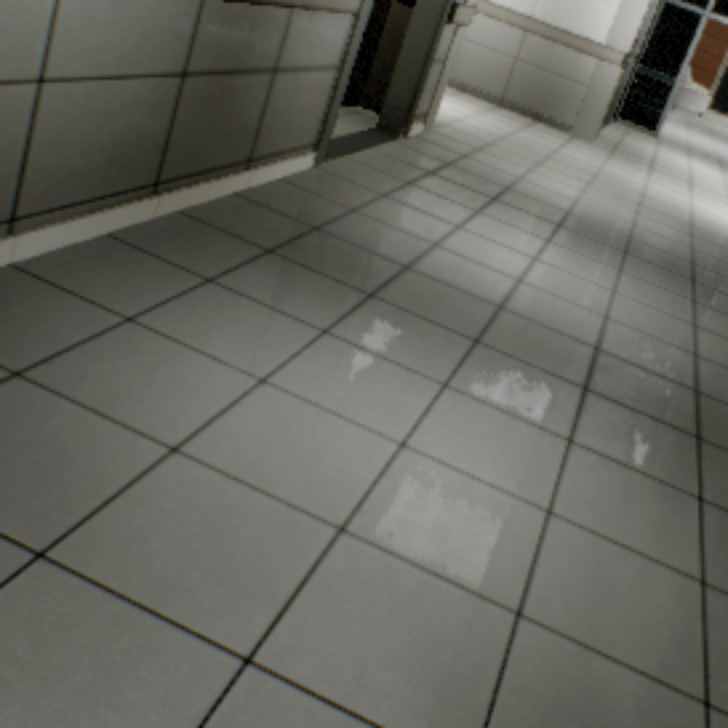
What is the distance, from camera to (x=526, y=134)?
8858 millimetres

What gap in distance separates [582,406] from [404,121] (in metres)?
3.87

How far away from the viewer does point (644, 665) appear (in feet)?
7.24

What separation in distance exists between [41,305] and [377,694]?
168 cm

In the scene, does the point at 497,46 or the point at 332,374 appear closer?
the point at 332,374

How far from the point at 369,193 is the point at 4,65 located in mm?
2722

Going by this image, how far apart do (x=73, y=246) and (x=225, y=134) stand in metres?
1.05

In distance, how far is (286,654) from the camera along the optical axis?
1.95 meters

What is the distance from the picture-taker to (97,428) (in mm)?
2441

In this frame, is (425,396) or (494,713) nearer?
(494,713)

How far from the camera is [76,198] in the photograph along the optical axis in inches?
128

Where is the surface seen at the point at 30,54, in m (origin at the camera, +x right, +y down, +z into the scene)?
(-1.01, -0.97, 2.68)

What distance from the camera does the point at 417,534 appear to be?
2412 mm

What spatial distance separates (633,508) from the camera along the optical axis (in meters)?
2.83

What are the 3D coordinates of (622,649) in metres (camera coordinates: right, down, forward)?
(0.67, 0.71, 2.24)

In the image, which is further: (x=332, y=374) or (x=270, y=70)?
(x=270, y=70)

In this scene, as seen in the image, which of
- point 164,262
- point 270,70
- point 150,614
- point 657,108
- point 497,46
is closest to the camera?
point 150,614

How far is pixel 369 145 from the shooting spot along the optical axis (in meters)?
6.06

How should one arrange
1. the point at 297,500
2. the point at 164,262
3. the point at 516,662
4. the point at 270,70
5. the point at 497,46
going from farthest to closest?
the point at 497,46 > the point at 270,70 > the point at 164,262 > the point at 297,500 > the point at 516,662

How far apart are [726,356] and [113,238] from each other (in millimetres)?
3121

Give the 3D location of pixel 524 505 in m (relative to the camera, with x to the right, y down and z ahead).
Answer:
(0.51, 0.42, 2.67)

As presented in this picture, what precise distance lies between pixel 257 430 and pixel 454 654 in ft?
2.93

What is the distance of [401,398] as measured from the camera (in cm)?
303
